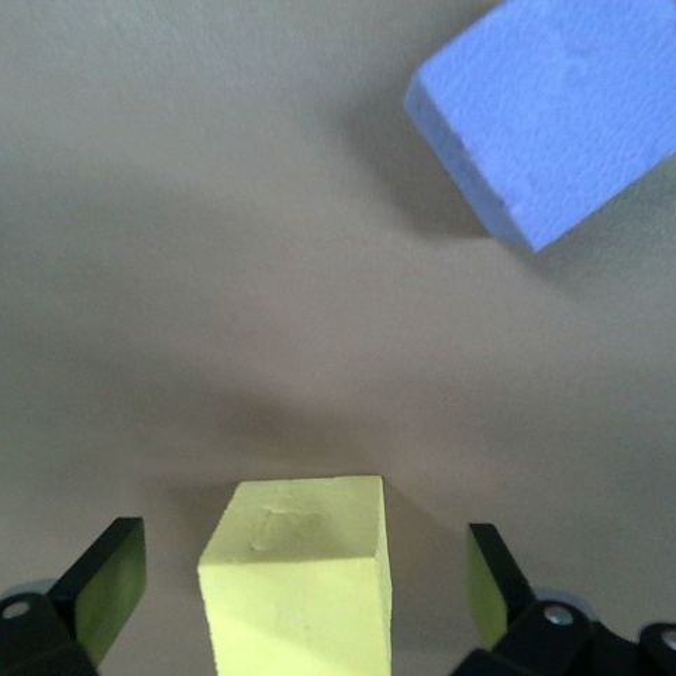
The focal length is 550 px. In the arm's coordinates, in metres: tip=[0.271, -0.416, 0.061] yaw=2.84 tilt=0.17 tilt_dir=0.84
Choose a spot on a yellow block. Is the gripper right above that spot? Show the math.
Yellow block: pixel (299, 576)
Spot straight below the gripper: (328, 450)
Error right in the image ≈ -0.003 m
Error up in the image ≈ -0.010 m
Image right, in the arm's axes = (cos(yaw), sin(yaw)) = (cos(2.84), sin(2.84)) = (-0.955, 0.297)
Image up, in the arm's axes = (-sin(yaw), cos(yaw)) = (-0.297, -0.955)
Move = error right × image right + error up × image up = -0.003 × (-0.955, 0.297) + (-0.010) × (-0.297, -0.955) = (0.006, 0.009) m
Goal = tip + move = (0.271, -0.416) + (0.006, 0.009) = (0.277, -0.407) m
Distance to move = √(0.006² + 0.009²) = 0.011 m
Lined up (within 0.02 m)? 0.011 < 0.02, so yes
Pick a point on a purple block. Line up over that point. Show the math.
Purple block: pixel (569, 113)
Spot straight below the gripper: (328, 450)
Error right in the image ≈ 0.070 m
Error up in the image ≈ 0.121 m
Image right, in the arm's axes = (cos(yaw), sin(yaw)) = (cos(2.84), sin(2.84)) = (-0.955, 0.297)
Image up, in the arm's axes = (-sin(yaw), cos(yaw)) = (-0.297, -0.955)
Move = error right × image right + error up × image up = 0.070 × (-0.955, 0.297) + 0.121 × (-0.297, -0.955) = (-0.103, -0.095) m
Goal = tip + move = (0.271, -0.416) + (-0.103, -0.095) = (0.168, -0.511) m
Distance to move = √((-0.103)² + (-0.095)²) = 0.140 m
Lined up before moving (within 0.02 m)? 0.140 ≥ 0.02, so no
